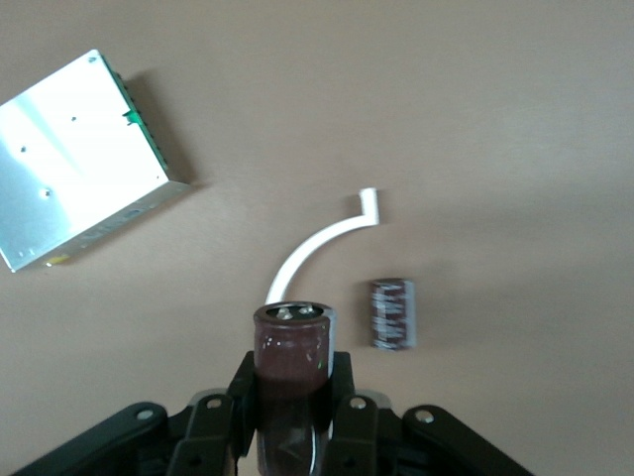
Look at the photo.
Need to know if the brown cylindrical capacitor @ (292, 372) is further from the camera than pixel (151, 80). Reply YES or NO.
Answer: NO
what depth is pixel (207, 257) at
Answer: 29 cm
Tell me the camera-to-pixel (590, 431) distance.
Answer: 28 cm
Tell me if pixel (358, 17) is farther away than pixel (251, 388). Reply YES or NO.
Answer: YES
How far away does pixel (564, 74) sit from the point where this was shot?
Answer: 27 cm
